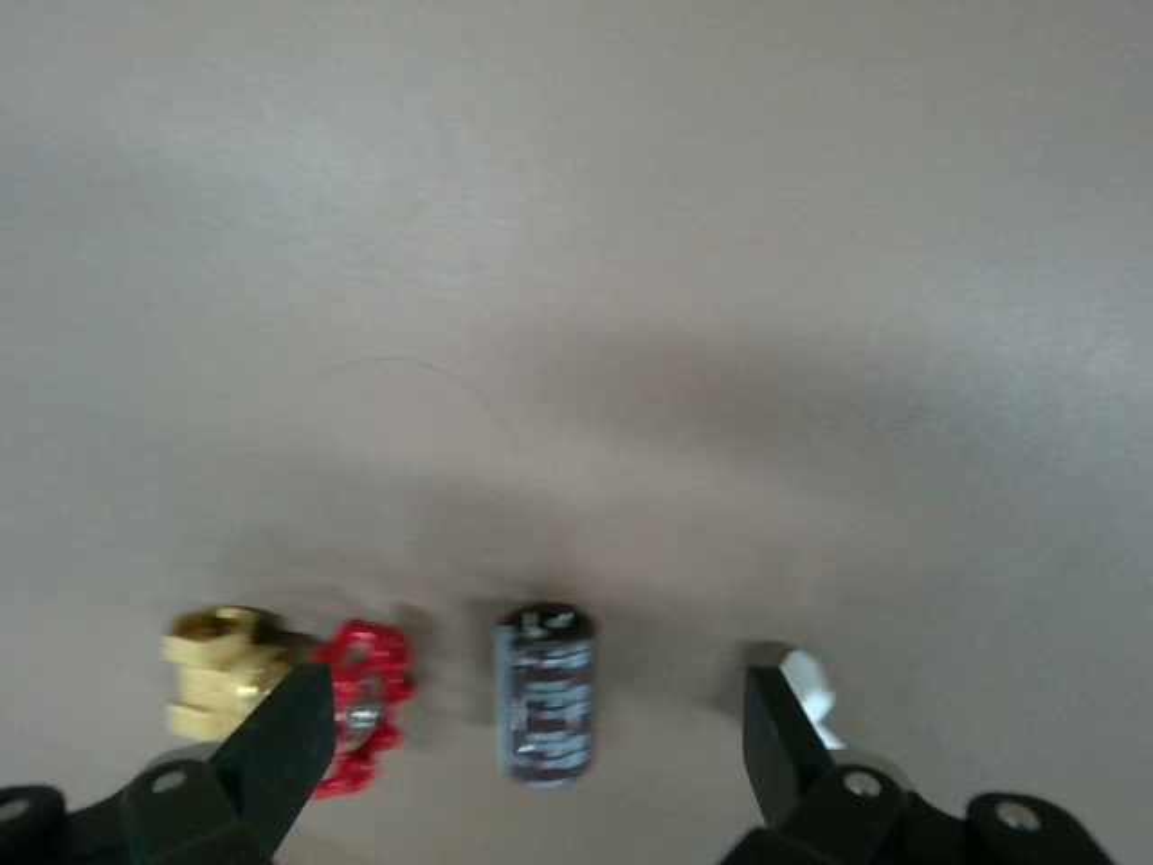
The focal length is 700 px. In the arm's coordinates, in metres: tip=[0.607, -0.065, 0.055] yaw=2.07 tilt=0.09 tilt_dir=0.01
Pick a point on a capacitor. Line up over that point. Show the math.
Capacitor: pixel (543, 698)
Going straight down, the gripper lands at: (552, 632)
Gap right in the picture ≈ -0.002 m
Gap up in the picture ≈ -0.017 m
Picture right, in the arm's axes = (cos(yaw), sin(yaw)) = (cos(2.07), sin(2.07)) = (-0.479, 0.878)
Picture up, in the arm's axes = (-sin(yaw), cos(yaw)) = (-0.878, -0.479)
Move = gap right × picture right + gap up × picture up = -0.002 × (-0.479, 0.878) + (-0.017) × (-0.878, -0.479) = (0.016, 0.006) m
Goal = tip + move = (0.607, -0.065) + (0.016, 0.006) = (0.623, -0.059) m
Length of the move = √(0.016² + 0.006²) = 0.017 m
Lined up before the move (within 0.02 m)? 0.017 < 0.02, so yes
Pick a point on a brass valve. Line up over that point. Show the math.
Brass valve: pixel (218, 680)
Going straight down, the gripper lands at: (552, 632)
Gap right in the picture ≈ -0.102 m
Gap up in the picture ≈ -0.015 m
Picture right, in the arm's axes = (cos(yaw), sin(yaw)) = (cos(2.07), sin(2.07)) = (-0.479, 0.878)
Picture up, in the arm's axes = (-sin(yaw), cos(yaw)) = (-0.878, -0.479)
Move = gap right × picture right + gap up × picture up = -0.102 × (-0.479, 0.878) + (-0.015) × (-0.878, -0.479) = (0.062, -0.082) m
Goal = tip + move = (0.607, -0.065) + (0.062, -0.082) = (0.669, -0.147) m
Length of the move = √(0.062² + (-0.082)²) = 0.103 m
Lined up before the move (within 0.02 m)? 0.103 ≥ 0.02, so no
